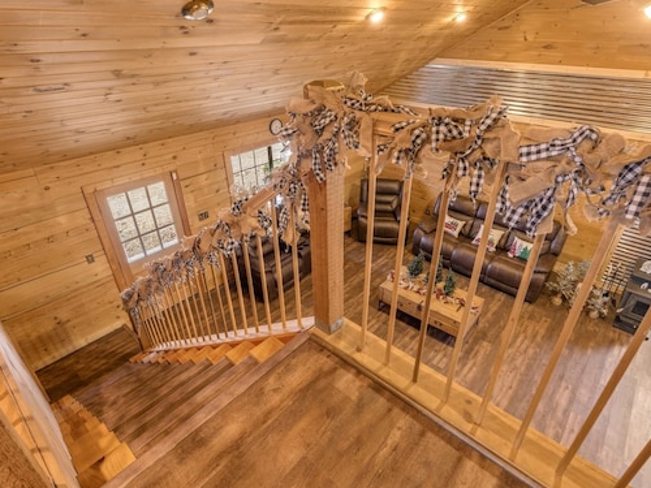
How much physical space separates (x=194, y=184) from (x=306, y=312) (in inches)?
87.5

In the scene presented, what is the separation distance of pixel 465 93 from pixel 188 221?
4375mm

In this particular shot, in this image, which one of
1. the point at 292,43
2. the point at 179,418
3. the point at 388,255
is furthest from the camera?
the point at 388,255

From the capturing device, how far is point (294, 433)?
136 cm

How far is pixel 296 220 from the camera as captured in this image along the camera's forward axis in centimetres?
167

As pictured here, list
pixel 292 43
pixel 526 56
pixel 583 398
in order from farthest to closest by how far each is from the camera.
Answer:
1. pixel 526 56
2. pixel 583 398
3. pixel 292 43

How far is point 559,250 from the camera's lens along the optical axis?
499 centimetres

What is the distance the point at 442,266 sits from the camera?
536 centimetres

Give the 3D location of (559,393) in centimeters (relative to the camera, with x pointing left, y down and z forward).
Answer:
(-237, 151, 369)

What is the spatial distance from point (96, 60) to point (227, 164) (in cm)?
292

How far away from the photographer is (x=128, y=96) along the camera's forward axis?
8.99ft

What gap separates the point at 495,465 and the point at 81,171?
432cm

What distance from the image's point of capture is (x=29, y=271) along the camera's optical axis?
3.82 metres

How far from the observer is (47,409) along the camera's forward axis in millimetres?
2297

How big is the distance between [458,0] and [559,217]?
10.7ft

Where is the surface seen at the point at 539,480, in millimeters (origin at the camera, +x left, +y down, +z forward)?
(-667, 736, 1143)

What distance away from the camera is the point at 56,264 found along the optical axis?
13.1 feet

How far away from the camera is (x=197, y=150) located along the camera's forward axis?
465 centimetres

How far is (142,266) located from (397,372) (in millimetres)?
4174

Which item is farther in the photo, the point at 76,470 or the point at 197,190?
the point at 197,190

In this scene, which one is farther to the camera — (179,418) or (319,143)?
(179,418)

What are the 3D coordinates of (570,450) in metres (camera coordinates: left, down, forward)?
(-0.74, 0.62, 1.10)

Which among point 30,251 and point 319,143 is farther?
point 30,251
